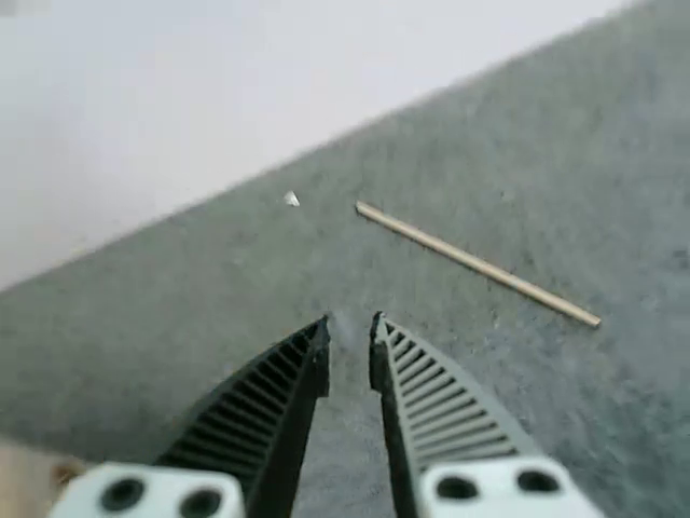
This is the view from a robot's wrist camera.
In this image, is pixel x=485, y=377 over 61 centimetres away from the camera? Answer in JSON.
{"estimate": false}
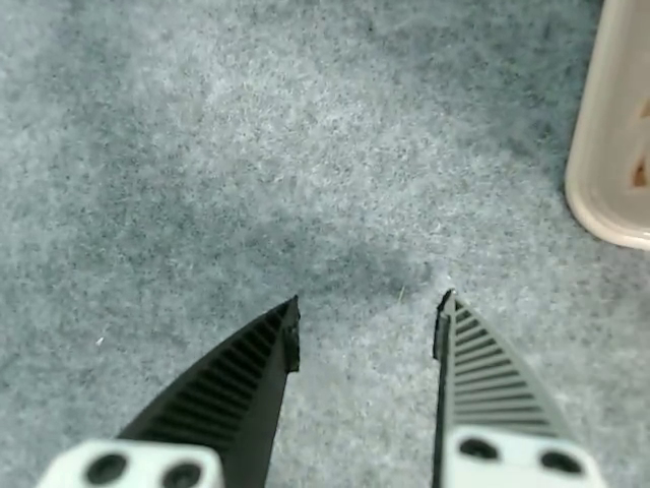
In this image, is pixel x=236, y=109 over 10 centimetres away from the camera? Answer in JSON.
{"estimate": true}
